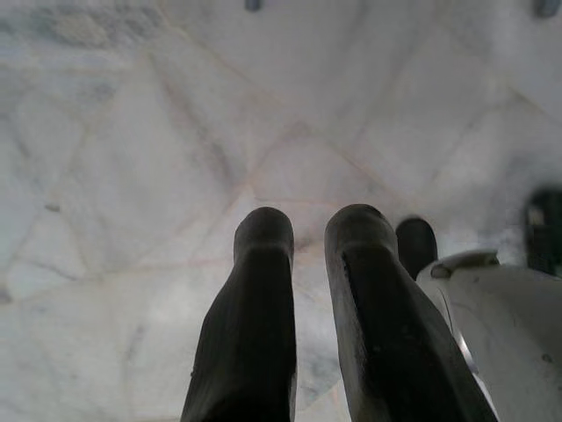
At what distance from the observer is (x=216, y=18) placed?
1.894ft

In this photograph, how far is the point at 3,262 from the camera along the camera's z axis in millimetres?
679

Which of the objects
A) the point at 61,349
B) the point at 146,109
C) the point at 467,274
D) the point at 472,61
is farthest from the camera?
the point at 61,349

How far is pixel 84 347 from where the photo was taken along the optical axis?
0.672m

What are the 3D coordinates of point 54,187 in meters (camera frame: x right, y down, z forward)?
(-0.418, -0.041, 0.650)

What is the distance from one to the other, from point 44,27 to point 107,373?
2.085ft

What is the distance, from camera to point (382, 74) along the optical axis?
552 millimetres

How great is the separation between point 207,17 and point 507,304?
0.582m

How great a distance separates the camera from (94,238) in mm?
648

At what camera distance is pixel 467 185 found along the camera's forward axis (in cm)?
55.4

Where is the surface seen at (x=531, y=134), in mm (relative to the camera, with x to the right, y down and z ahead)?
(373, -113, 534)

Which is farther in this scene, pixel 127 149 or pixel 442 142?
pixel 127 149

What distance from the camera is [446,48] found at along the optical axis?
53.6cm

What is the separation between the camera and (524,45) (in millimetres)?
521

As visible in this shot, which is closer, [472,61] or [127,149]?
[472,61]

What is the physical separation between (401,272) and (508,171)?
0.576 metres

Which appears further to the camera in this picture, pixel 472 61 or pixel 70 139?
pixel 70 139

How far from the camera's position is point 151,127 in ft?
2.002

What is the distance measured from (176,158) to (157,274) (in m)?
0.209

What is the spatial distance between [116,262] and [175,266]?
0.370ft

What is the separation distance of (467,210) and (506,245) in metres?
0.082

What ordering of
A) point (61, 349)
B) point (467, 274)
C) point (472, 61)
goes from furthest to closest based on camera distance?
1. point (61, 349)
2. point (472, 61)
3. point (467, 274)

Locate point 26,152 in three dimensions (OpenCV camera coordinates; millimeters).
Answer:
(-470, -105, 650)
